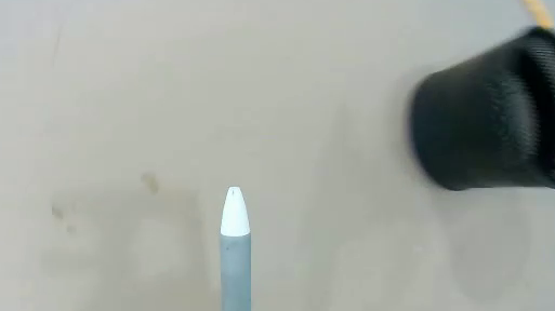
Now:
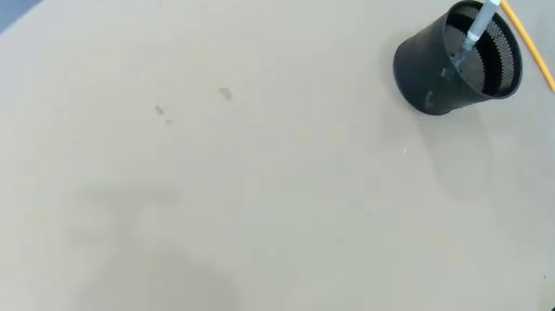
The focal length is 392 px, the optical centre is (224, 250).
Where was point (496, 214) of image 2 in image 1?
[528, 307]
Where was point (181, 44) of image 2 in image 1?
[85, 109]
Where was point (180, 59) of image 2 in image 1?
[84, 133]
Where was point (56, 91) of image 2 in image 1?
out of view
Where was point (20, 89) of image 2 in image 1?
out of view
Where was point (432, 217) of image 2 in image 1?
out of view
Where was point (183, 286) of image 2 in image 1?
out of view
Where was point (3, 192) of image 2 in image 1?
out of view
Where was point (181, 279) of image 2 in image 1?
out of view
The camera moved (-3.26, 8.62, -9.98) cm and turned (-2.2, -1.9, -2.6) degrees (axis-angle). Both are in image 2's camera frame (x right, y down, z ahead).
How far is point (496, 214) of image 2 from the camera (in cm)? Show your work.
In image 1: (528, 307)
Lens distortion: too large to triangulate
Estimated depth ≈ 34.1 cm
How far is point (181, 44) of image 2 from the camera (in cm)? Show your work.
In image 1: (85, 109)
Lens distortion: too large to triangulate
Estimated depth ≈ 31.0 cm
